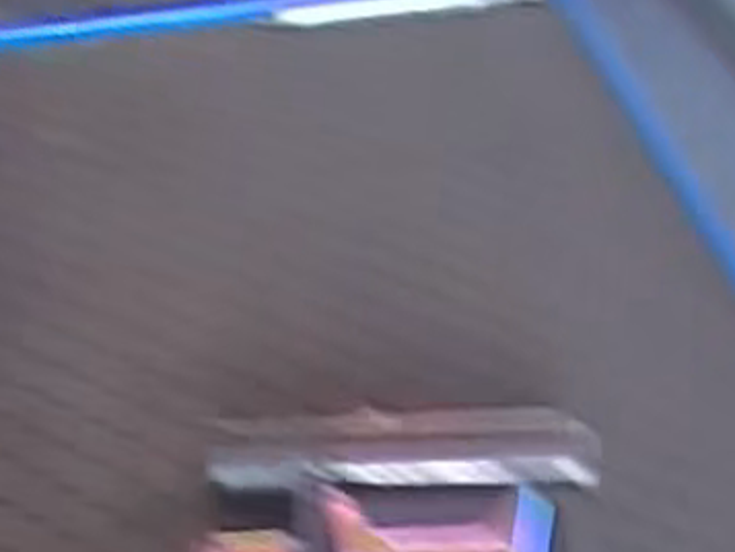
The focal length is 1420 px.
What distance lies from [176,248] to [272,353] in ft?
0.26

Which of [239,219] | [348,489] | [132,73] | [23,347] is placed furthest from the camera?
[132,73]

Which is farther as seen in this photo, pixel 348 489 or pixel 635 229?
pixel 635 229

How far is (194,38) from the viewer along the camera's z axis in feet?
2.44

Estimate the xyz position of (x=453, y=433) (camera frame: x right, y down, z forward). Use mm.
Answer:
(30, 55, 496)

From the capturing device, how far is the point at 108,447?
52.5 cm

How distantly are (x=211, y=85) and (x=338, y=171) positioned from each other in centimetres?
9.9

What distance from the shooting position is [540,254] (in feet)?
2.08

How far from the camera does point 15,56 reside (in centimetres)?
74.4

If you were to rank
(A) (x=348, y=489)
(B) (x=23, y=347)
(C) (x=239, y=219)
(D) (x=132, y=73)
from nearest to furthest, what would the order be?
(A) (x=348, y=489) < (B) (x=23, y=347) < (C) (x=239, y=219) < (D) (x=132, y=73)

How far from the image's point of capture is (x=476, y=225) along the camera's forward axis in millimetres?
639

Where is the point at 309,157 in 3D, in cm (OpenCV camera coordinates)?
(-2.7, -5.5, 65.8)

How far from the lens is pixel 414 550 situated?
1.490 feet

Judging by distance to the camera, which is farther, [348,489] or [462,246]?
[462,246]

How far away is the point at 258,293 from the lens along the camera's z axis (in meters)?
0.61

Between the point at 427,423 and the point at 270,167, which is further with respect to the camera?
the point at 270,167

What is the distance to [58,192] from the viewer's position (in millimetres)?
655

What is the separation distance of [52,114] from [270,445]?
0.914 ft

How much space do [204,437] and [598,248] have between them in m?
0.21

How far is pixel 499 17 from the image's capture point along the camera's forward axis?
79.8 centimetres

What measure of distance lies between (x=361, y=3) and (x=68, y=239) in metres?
0.23

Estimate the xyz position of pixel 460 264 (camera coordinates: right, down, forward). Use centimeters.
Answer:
(4.1, -0.5, 63.3)

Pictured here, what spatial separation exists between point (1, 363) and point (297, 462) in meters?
0.15
